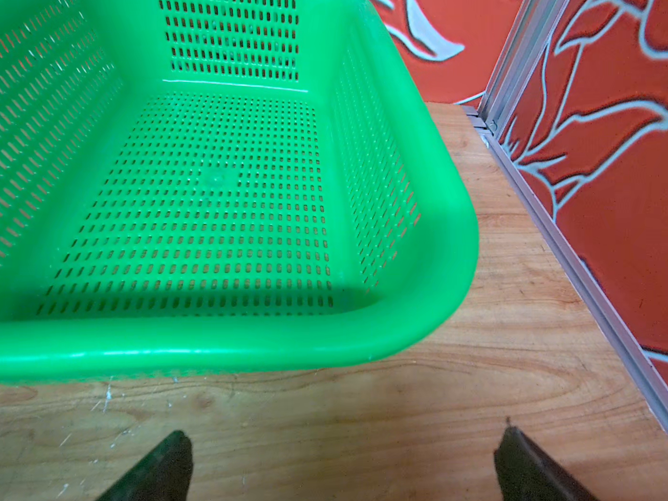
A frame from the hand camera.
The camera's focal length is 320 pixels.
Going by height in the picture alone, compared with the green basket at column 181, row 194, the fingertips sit lower.
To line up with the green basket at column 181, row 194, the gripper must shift left.
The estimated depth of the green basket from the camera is 0.246 m.
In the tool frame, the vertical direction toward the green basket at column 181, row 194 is up.
